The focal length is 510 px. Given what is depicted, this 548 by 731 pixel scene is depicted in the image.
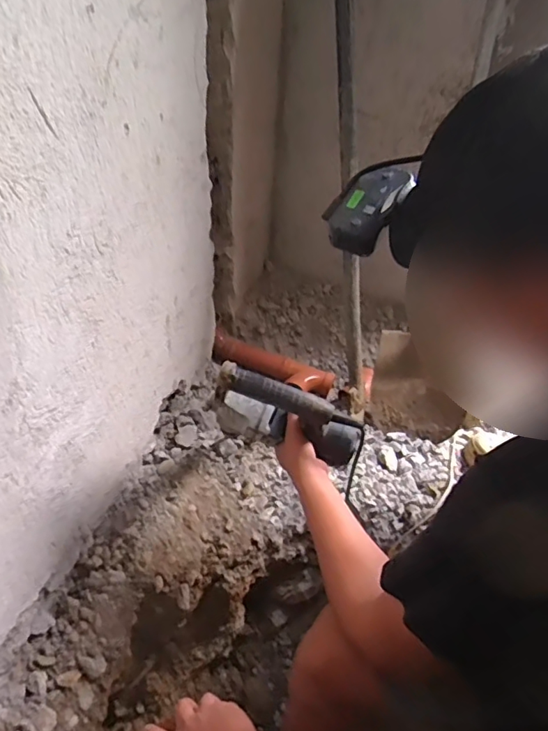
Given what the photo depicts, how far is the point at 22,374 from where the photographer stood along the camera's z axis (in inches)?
24.42

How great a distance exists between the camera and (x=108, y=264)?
728 millimetres

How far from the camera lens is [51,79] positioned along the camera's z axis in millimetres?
539

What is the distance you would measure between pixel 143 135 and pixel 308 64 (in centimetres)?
60.1

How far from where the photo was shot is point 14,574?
2.317 ft

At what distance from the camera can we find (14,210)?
540 mm

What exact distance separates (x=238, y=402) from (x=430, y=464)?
0.472 m

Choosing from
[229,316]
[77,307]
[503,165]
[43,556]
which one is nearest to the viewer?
[503,165]

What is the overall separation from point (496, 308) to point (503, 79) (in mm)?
206

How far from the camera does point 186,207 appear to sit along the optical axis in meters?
0.900

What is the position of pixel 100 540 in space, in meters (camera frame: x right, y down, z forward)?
(-0.309, 0.313, 0.909)

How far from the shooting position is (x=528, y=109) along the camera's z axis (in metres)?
0.344

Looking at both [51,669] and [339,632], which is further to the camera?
[51,669]

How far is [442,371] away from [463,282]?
0.124 metres

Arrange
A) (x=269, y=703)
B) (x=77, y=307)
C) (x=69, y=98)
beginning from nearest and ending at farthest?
(x=69, y=98)
(x=77, y=307)
(x=269, y=703)

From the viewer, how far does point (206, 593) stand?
925mm

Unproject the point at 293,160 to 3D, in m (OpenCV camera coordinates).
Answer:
(0.050, -0.513, 1.278)

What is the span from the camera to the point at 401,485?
3.236ft

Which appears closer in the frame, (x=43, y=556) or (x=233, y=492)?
(x=43, y=556)

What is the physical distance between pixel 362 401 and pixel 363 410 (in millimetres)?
44

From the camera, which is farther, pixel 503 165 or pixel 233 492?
pixel 233 492

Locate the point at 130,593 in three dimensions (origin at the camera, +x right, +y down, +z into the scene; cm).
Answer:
(-24.4, 38.5, 86.3)

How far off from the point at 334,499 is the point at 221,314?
2.229 feet
